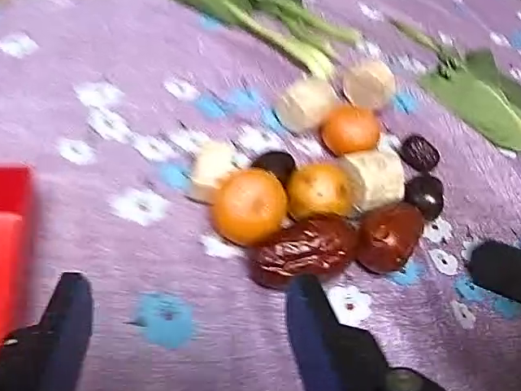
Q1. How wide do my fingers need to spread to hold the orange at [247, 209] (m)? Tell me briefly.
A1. Just about 0.034 m.

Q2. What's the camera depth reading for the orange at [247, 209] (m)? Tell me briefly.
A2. Roughly 0.222 m.

